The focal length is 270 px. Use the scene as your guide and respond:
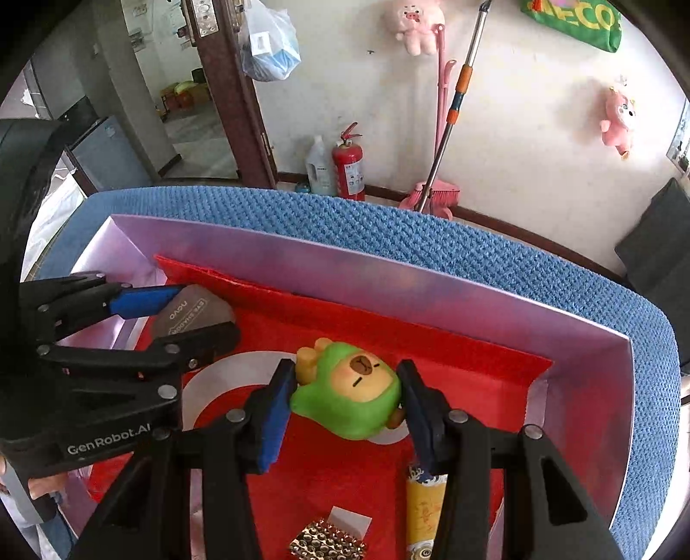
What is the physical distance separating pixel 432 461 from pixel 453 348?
6.0 cm

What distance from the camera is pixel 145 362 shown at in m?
0.08

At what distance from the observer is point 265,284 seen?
0.12 m

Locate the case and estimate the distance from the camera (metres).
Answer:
(189, 312), 0.132 metres

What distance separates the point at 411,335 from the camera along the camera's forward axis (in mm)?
115

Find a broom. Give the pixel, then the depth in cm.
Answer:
[446, 194], 96.0 cm

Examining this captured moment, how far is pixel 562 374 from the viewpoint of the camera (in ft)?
0.30

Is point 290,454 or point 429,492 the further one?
point 290,454

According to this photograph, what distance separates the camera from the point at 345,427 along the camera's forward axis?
8.6cm

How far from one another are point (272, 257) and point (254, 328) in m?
0.06

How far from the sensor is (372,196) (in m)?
1.17

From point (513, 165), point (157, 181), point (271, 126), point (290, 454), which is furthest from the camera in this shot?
point (157, 181)

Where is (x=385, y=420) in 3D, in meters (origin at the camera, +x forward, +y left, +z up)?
(0.091, -0.015, -0.046)

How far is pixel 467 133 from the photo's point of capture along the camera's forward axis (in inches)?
28.94

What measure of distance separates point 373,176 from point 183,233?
45.09 inches

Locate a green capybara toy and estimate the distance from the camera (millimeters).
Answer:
(349,392), 88 millimeters

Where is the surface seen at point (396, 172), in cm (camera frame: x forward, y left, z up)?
(103.7, -21.7, 54.8)

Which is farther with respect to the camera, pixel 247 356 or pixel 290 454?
pixel 247 356

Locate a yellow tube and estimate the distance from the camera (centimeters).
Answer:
(425,512), 8.5 centimeters

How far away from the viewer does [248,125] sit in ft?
1.25

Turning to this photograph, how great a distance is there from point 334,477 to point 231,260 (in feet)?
0.38
